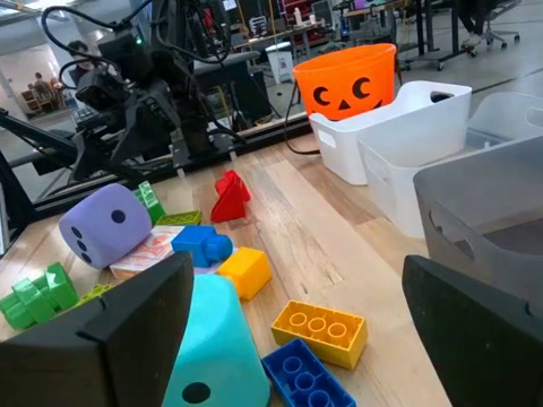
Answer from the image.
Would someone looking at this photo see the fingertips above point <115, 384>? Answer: Yes
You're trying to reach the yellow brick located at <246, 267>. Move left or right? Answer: Left
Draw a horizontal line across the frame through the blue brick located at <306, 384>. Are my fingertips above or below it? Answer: Above
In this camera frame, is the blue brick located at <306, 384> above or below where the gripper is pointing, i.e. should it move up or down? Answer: Down
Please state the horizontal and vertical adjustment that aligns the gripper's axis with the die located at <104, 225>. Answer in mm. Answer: Left: 199mm / down: 116mm
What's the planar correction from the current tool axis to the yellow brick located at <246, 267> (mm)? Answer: Left: 30mm / down: 119mm
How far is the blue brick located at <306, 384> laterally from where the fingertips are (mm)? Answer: Right: 15mm
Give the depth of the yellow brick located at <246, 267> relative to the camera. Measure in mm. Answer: 345mm
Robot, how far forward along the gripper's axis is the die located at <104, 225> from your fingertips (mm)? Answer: 297mm
